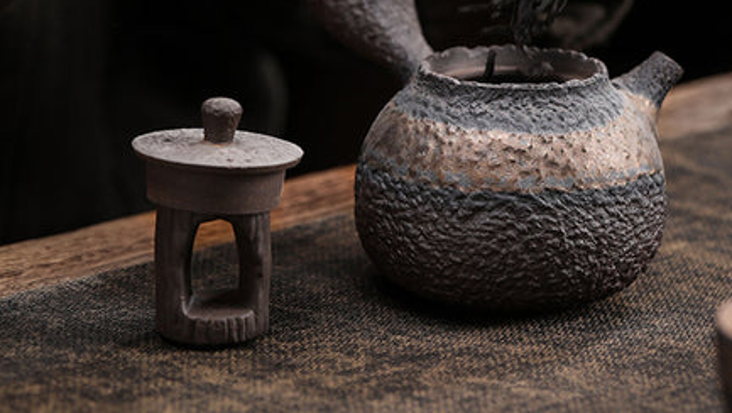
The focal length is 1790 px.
> Longest visible extent of the ceramic lid stand located at x=207, y=197 in centimetres? Number only.
7.5
> Longest visible extent of the teapot lid located at x=218, y=144 in centimetres? Number only.
5.2
> How much is the distance from the teapot lid located at x=218, y=144 to the ceramic lid stand located at x=207, y=197 in centimetres? Number only.
1.7
> Range to the teapot located at x=491, y=149 in centimetres? Number only.
56.1
